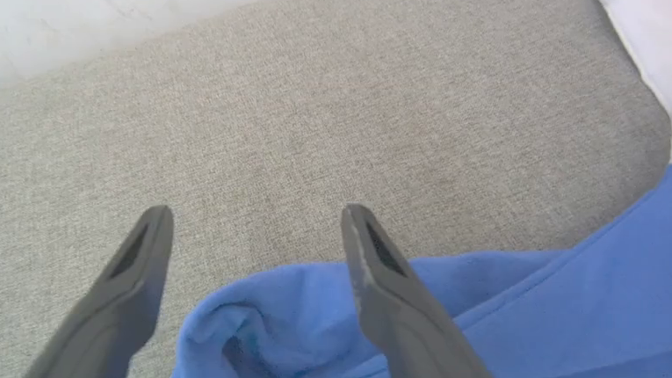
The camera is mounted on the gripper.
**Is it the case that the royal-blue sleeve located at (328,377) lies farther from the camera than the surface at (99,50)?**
No.

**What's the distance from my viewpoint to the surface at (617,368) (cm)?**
That's 16.2 centimetres.

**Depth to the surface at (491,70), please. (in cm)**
Roughly 24.0 centimetres.

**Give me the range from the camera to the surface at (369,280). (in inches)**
I'd estimate 3.4 inches.

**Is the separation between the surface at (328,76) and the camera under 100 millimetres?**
No.

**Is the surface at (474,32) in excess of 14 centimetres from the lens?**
Yes.

